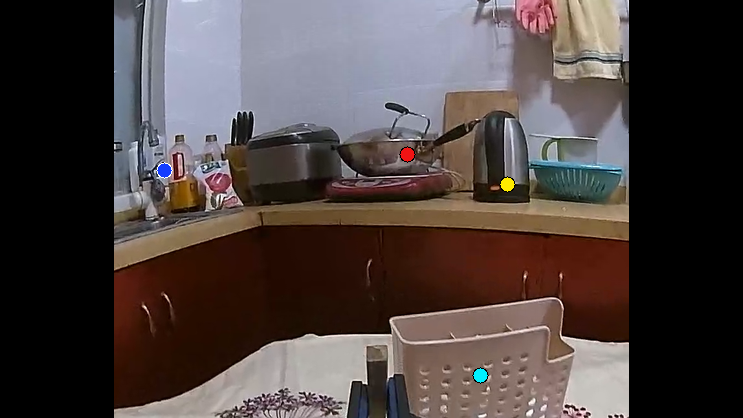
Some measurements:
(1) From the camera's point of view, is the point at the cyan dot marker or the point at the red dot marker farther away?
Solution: the point at the red dot marker
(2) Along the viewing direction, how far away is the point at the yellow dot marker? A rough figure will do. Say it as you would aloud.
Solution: ninety-three centimetres
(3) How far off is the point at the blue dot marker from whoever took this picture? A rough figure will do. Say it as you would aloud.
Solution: one hundred twenty-four centimetres
